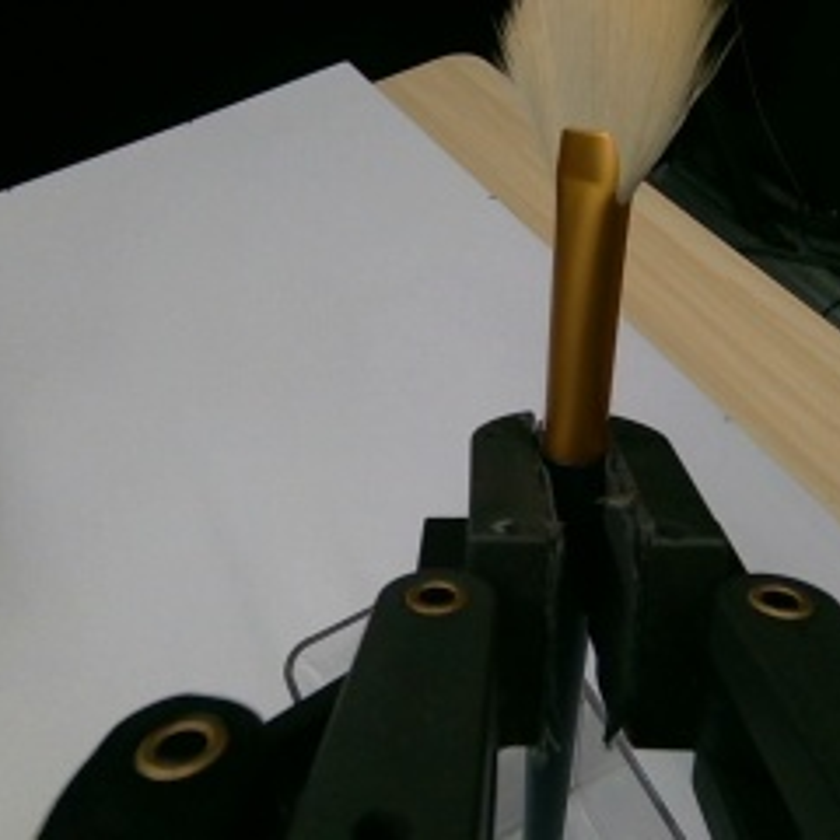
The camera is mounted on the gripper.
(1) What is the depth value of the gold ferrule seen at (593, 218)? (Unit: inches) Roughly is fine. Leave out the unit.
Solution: 3
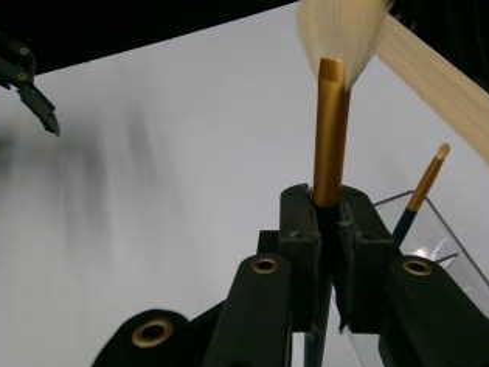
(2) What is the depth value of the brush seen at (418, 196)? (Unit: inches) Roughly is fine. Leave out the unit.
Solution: 8
